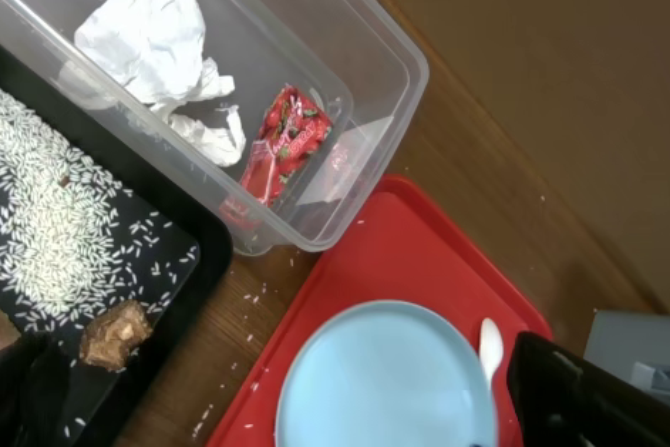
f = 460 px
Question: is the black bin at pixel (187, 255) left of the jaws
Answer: Yes

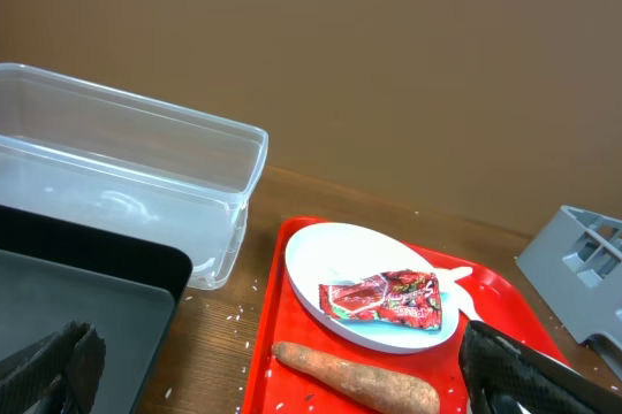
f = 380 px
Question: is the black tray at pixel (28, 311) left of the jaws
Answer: Yes

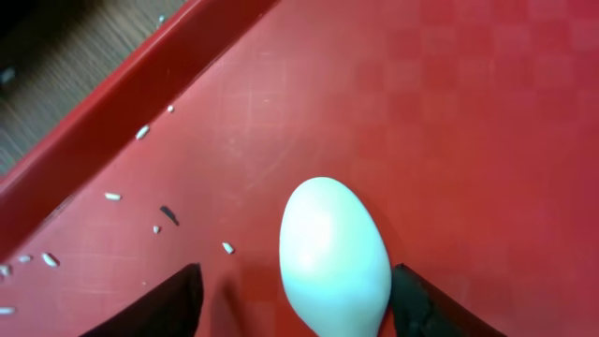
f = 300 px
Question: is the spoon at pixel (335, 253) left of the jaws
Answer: No

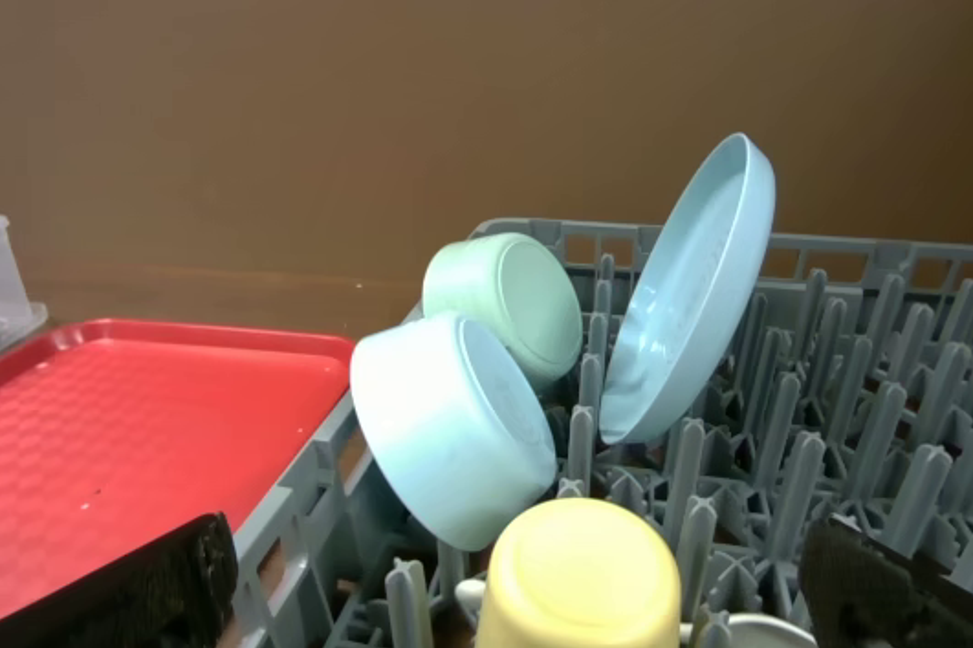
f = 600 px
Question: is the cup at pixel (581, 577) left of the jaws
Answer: No

